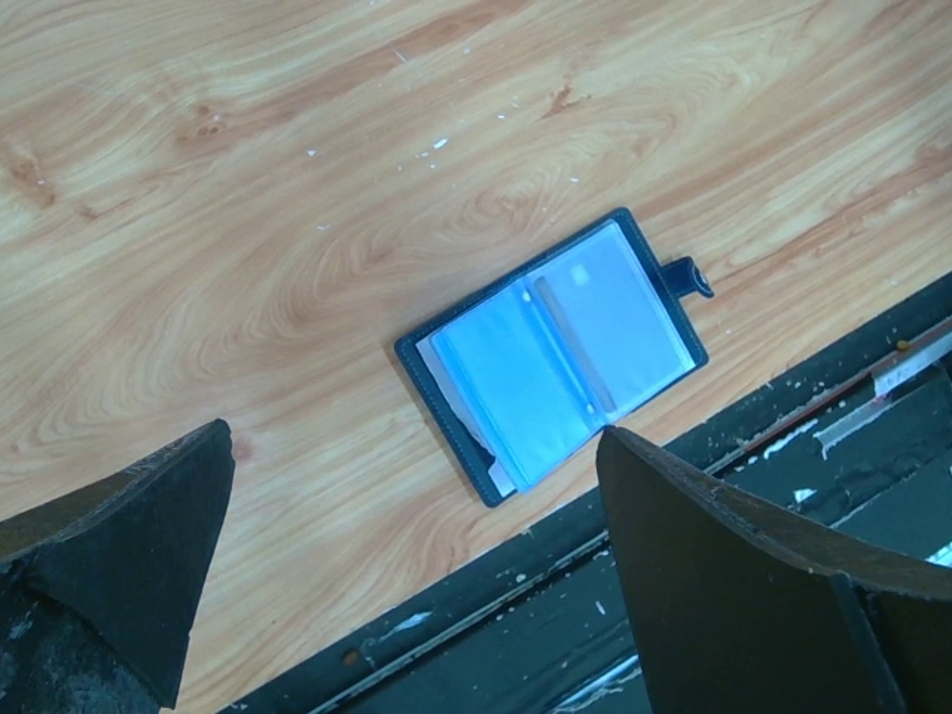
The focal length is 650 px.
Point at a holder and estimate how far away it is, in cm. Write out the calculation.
Pixel: (557, 350)
Opposite edges: (439, 429), (699, 271)
Apparent span = sqrt((699 - 439)**2 + (429 - 271)**2) = 304 px
Actual span ~ 17.0 cm
Depth = focal length * actual span / apparent span = 650 * 17.0 / 304 = 36.3 cm
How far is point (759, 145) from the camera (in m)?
0.38
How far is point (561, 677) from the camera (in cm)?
36.4
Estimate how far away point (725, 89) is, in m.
0.38
